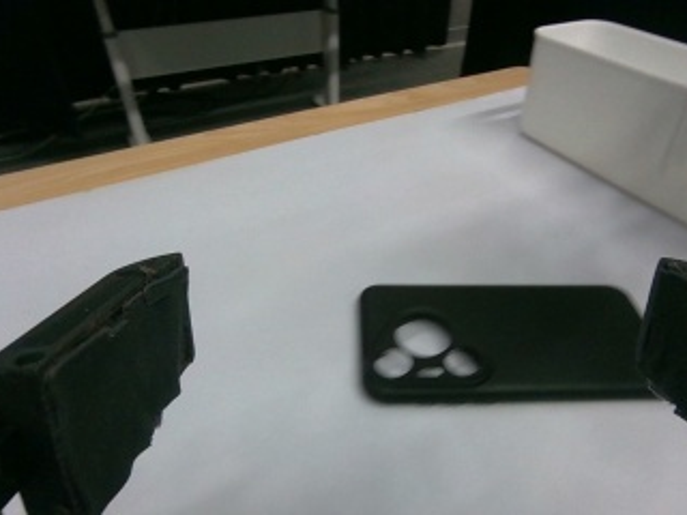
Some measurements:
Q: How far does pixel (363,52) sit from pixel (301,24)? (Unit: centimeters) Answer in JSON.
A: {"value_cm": 72}
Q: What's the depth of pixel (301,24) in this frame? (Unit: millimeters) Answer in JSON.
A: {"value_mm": 1705}
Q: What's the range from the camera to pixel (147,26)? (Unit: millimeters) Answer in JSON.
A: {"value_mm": 1491}
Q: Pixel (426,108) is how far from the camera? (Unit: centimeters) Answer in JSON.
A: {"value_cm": 54}
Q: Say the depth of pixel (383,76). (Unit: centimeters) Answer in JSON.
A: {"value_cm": 229}
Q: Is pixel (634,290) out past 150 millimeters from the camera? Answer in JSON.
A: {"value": true}
